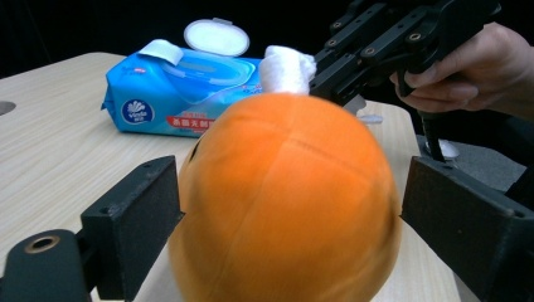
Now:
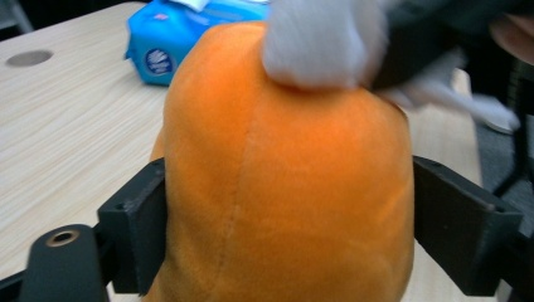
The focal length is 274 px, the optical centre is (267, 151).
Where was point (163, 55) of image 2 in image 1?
[141, 106]
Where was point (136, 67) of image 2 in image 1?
[111, 116]
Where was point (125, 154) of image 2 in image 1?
hidden
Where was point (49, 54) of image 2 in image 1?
[11, 106]
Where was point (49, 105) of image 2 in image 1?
[18, 157]
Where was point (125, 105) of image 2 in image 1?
[102, 154]
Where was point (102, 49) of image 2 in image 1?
[71, 99]
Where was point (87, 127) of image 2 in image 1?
[63, 179]
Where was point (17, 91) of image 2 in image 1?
out of view
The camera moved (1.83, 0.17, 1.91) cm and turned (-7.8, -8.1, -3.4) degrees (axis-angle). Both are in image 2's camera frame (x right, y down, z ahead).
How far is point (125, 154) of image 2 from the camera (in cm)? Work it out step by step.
Match in image 1: hidden, so can't triangulate
Depth by eye ≈ 22.8 cm
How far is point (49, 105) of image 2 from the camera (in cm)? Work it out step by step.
Match in image 1: (18, 157)
Lens distortion: small
With the camera's turn undone = (18, 157) rotated by (7.8, 8.1, 3.4) degrees = (80, 109)
Shift in x = 80 - 49 = 31 px
Pixels from centre = 80 - 267 = -187 px
Depth = (focal length × move right - pixels from centre × move ahead) / shift = (274 × 1.83 - (-187) × 1.91) / 31 = (501.42 - (-357.17)) / 31 = 858.59 / 31 = 27.7 cm
